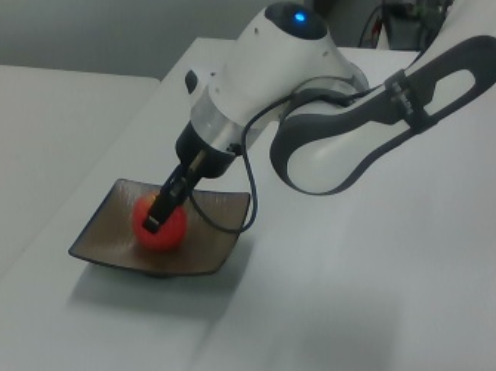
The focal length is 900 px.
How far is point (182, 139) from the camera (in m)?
1.121
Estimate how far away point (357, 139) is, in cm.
94.3
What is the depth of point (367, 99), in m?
0.933
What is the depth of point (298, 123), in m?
0.967
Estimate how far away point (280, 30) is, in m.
0.968
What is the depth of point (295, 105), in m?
1.001
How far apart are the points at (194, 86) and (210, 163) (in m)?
0.096
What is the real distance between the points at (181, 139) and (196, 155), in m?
0.032
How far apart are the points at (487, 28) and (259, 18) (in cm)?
24.0
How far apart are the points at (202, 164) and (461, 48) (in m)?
0.346
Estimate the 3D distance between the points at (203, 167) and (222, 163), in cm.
2.4
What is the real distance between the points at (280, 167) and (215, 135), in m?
0.112
